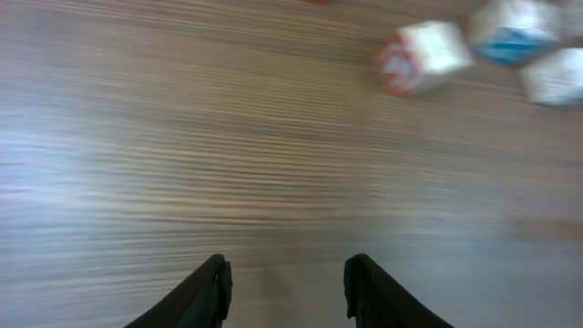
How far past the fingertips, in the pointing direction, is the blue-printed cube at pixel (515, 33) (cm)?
about 15.1 cm
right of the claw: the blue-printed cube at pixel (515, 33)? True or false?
true
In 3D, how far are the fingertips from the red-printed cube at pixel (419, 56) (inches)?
about 5.6 in
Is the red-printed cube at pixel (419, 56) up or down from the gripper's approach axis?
up
